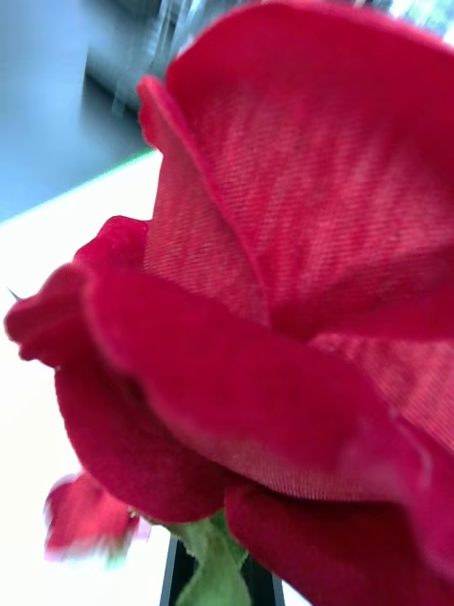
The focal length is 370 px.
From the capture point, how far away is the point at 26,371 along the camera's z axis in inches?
15.23

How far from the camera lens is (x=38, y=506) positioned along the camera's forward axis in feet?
1.053

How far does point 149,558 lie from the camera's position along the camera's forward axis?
1.079 ft

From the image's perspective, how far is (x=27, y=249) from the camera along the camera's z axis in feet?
1.579

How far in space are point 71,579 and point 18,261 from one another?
1.151 feet

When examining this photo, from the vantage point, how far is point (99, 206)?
1.924ft

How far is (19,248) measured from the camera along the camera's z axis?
477mm

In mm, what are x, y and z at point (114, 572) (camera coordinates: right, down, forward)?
(-94, 230, 313)

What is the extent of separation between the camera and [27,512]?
315 mm

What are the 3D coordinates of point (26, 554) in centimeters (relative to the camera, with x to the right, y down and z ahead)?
(-16.1, 20.5, 29.9)

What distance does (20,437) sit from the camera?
0.347 metres

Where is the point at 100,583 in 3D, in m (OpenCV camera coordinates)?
(-0.104, 0.234, 0.306)

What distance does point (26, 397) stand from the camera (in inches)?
14.61
